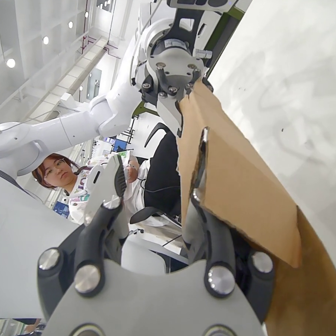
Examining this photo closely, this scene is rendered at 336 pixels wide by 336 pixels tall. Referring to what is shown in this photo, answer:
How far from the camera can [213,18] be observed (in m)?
1.099

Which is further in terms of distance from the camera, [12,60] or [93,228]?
[12,60]

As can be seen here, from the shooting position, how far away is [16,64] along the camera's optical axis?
143.42 inches

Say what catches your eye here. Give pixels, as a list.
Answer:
- carton [240,183]

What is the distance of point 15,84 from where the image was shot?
3.811 m

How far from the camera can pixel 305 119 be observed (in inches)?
8.48

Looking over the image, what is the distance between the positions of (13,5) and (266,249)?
539.5 centimetres

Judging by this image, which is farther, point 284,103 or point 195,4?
point 284,103

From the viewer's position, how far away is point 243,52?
37.0 cm

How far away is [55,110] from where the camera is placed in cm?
446.9

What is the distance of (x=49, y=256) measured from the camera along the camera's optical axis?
6.7cm

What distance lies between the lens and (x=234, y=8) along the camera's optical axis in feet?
1.954

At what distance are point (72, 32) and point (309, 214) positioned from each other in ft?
22.251

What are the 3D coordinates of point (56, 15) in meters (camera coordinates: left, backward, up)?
(2.869, -3.930, 3.891)

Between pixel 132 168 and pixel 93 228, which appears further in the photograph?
pixel 132 168

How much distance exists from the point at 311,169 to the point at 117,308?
23.5cm

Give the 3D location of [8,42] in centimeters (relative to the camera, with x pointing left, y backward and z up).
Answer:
(349.4, -332.3, 273.2)

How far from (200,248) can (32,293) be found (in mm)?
424
